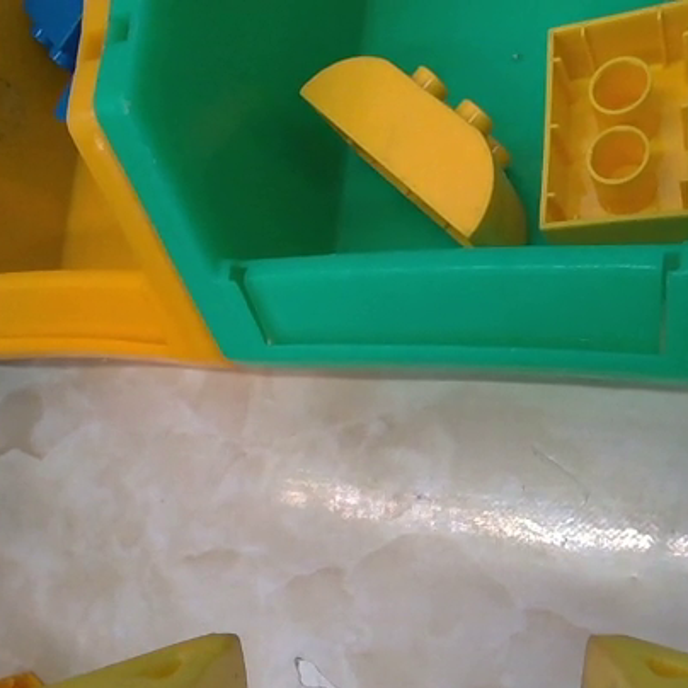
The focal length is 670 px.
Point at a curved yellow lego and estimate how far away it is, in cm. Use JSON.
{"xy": [431, 149], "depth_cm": 14.9}
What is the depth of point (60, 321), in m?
0.192
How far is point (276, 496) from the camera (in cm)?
19.9
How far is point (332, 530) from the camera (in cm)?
18.9
